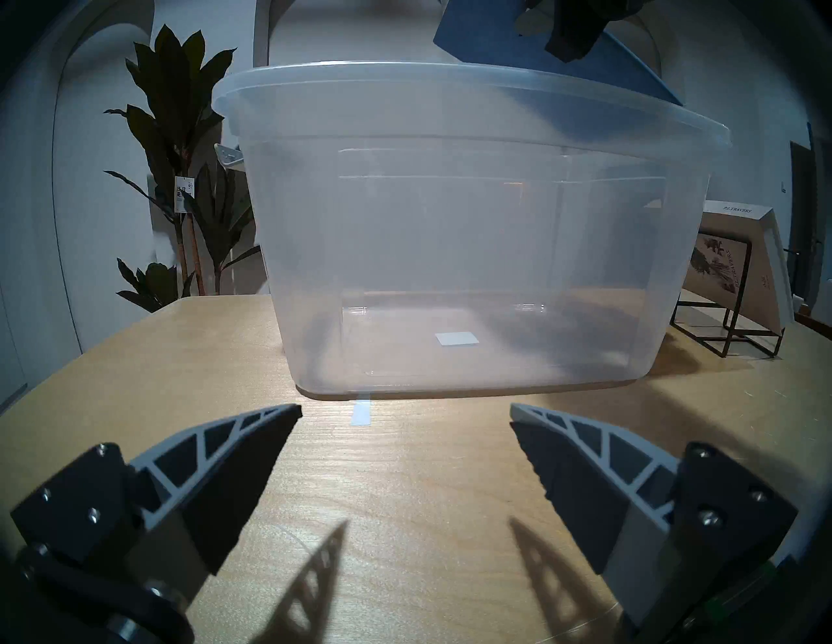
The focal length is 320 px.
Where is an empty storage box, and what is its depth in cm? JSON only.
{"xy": [448, 223], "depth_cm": 20.8}
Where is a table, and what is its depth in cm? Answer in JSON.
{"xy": [406, 494], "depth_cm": 17.2}
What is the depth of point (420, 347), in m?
0.246
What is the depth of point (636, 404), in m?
0.245
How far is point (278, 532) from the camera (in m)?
0.146
